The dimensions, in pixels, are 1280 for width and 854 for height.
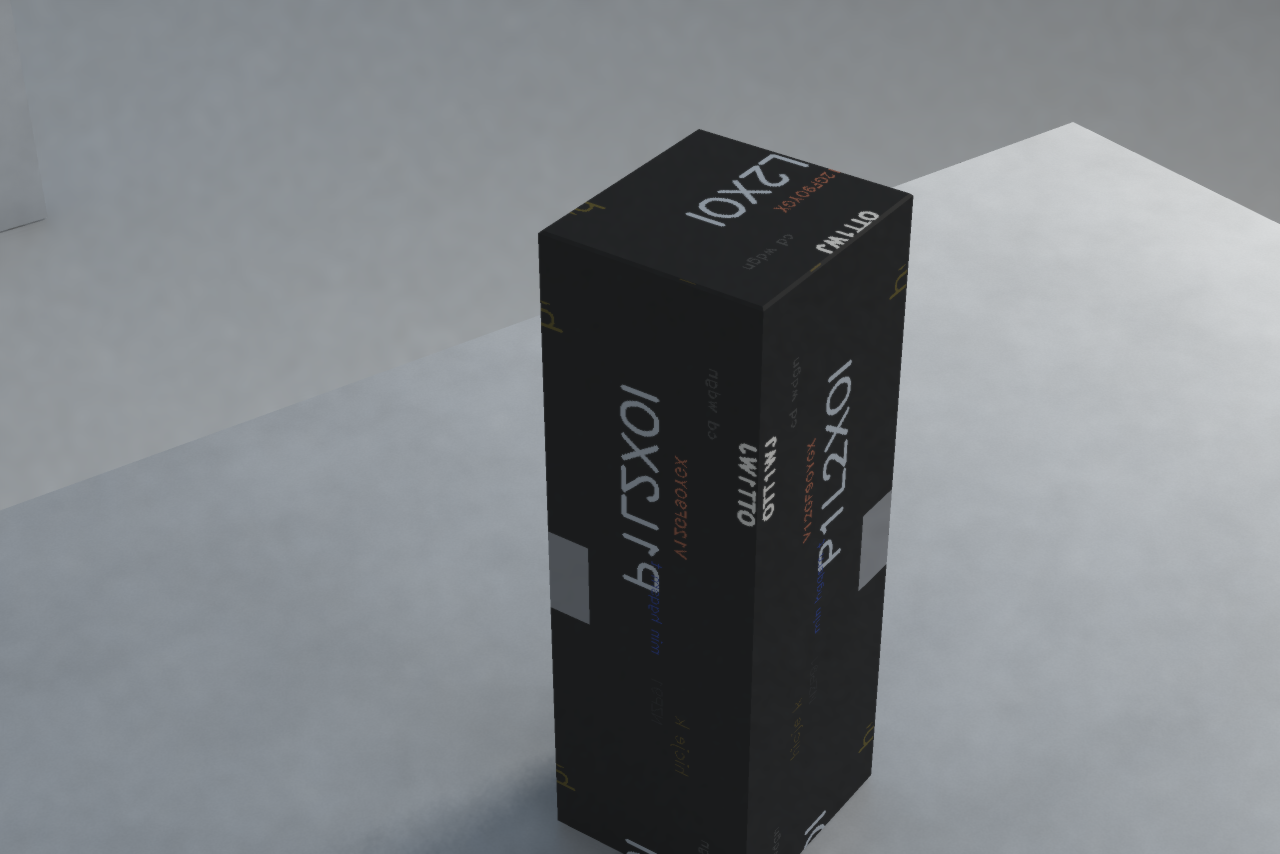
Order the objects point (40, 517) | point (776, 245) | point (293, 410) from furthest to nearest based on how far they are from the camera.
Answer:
point (293, 410) → point (40, 517) → point (776, 245)

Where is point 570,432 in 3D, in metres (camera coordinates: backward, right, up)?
(-0.590, -0.019, -0.001)

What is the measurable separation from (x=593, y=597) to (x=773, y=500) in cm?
7.4

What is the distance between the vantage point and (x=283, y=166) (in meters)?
2.592

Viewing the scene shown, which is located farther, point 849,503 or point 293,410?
point 293,410

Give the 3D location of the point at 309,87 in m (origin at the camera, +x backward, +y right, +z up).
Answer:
(-2.774, -0.417, 0.428)

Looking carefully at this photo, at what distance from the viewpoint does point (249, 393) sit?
85.88 inches

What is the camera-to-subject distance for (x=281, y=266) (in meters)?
2.394

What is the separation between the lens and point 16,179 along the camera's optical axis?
2436 mm

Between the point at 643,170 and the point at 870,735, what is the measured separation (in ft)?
0.658

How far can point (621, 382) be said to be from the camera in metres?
0.570

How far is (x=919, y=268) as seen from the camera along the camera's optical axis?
0.962 metres

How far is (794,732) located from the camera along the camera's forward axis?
630 mm

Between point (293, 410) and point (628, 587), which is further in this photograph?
point (293, 410)

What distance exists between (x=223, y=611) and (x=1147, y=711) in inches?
12.41

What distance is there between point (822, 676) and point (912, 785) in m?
0.077

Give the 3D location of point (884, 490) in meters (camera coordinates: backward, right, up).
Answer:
(-0.627, 0.070, -0.018)

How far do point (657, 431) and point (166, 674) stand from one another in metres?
0.246

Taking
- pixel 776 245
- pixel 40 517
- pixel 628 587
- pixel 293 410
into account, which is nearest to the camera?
pixel 776 245

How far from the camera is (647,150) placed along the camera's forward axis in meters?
2.623

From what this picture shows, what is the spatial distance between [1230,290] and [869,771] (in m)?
0.355

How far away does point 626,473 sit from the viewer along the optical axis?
0.585 metres

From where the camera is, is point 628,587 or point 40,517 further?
point 40,517
